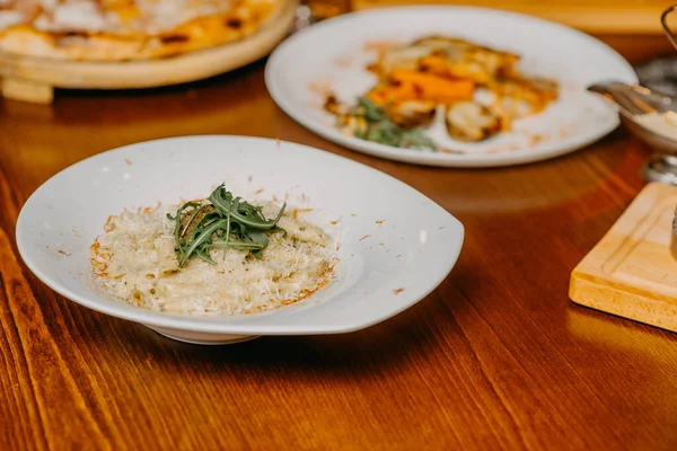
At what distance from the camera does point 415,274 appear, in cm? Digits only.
72.7
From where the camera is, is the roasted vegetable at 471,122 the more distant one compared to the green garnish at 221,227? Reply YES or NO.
YES
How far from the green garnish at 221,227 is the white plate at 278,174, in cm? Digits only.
10.5
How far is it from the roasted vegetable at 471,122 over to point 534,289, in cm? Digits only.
22.3
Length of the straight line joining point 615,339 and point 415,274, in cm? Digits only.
14.6
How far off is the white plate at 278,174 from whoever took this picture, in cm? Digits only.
85.2
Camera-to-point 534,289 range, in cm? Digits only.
83.6
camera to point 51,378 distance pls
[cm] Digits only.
74.5
